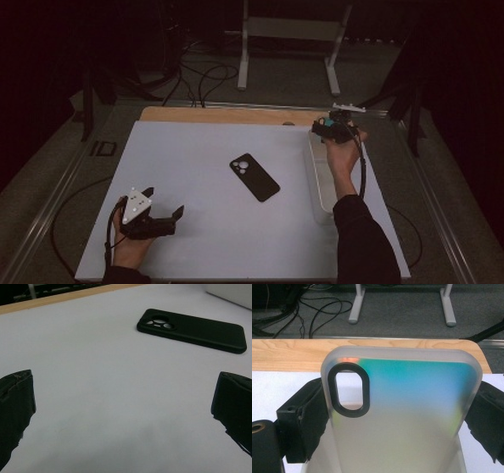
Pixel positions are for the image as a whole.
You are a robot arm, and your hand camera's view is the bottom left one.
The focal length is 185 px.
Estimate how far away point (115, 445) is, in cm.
16.8
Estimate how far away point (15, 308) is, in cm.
41.7
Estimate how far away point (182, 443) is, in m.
0.17
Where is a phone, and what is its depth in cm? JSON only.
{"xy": [192, 330], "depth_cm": 29.3}
